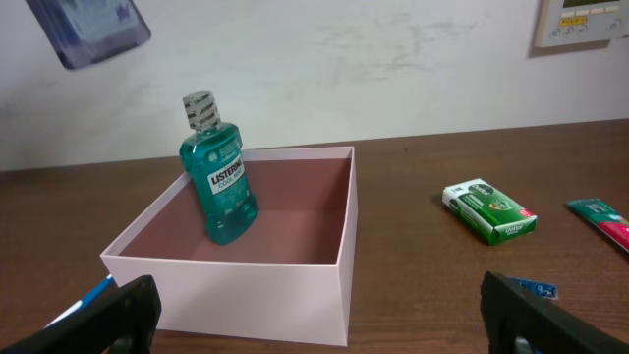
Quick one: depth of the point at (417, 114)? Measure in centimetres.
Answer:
About 60.0 cm.
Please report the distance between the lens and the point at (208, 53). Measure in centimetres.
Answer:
About 56.9 cm.
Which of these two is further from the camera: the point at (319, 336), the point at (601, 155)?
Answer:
The point at (601, 155).
